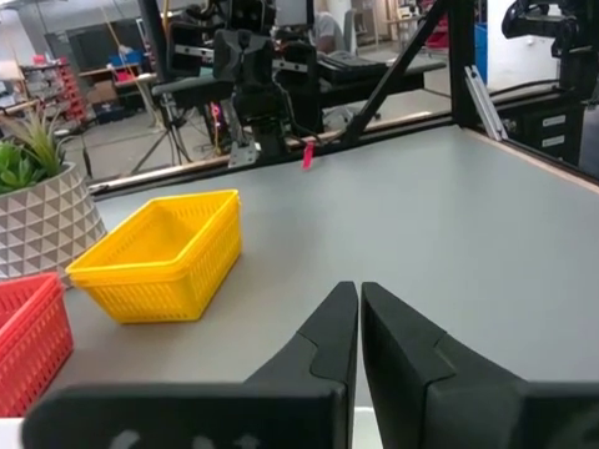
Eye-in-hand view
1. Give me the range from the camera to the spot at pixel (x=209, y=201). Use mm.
513mm.
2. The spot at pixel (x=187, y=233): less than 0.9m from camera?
Yes.
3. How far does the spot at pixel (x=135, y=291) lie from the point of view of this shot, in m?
0.400m.
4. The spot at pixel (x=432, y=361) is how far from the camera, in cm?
6.3cm.
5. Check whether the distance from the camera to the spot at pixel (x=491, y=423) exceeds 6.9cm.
No.
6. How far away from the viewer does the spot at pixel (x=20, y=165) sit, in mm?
497mm.
